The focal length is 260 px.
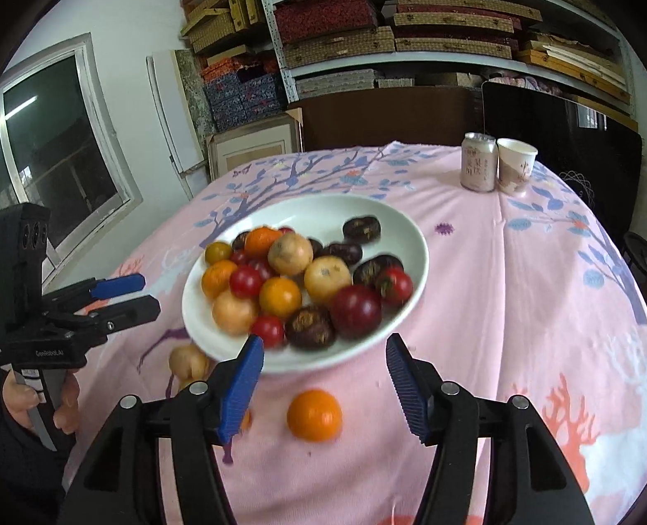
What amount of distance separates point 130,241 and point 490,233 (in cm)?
147.5

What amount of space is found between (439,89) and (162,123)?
1445mm

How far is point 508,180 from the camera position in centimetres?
32.0

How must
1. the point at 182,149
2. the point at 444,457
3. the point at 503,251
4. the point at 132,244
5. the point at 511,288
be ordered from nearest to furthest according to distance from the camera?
the point at 444,457, the point at 511,288, the point at 503,251, the point at 132,244, the point at 182,149

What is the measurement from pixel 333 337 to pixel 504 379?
0.456 ft

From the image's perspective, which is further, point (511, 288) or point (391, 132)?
point (391, 132)

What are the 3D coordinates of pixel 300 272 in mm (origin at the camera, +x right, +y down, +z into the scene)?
(-21, 9, 234)

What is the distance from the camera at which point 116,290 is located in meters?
0.19

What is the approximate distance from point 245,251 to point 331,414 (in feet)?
0.64

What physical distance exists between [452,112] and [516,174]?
2.687ft

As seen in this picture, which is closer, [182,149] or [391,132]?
[391,132]

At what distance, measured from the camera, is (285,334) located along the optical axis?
0.647ft

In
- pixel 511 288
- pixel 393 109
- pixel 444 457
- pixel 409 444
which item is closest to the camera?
pixel 444 457

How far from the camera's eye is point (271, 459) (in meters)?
0.14

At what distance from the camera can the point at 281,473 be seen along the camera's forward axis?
0.13 metres

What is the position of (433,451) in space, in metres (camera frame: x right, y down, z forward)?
(0.070, 0.120, 0.119)

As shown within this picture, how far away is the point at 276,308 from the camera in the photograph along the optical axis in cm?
20.9

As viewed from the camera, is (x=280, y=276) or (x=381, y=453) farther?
(x=280, y=276)

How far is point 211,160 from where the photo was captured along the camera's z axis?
54.97 inches

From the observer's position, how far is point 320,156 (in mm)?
601

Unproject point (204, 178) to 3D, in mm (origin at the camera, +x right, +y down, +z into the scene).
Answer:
(-777, -561, 1486)

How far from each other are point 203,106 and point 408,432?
1834 mm

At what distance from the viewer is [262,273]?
0.23 meters
